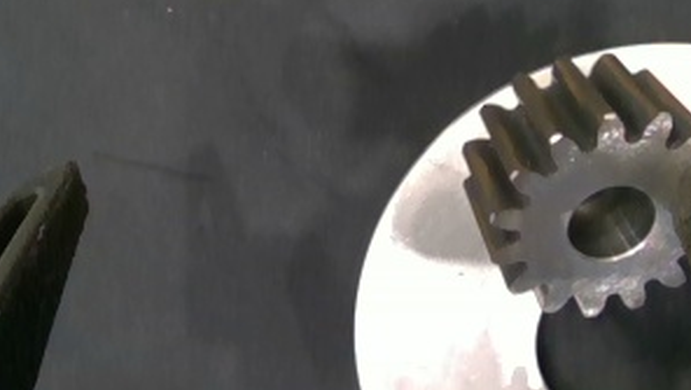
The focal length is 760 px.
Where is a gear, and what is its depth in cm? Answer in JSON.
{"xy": [587, 152], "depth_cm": 11.5}
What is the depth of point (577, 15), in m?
0.171
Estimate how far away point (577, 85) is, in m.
0.125
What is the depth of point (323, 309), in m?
0.193
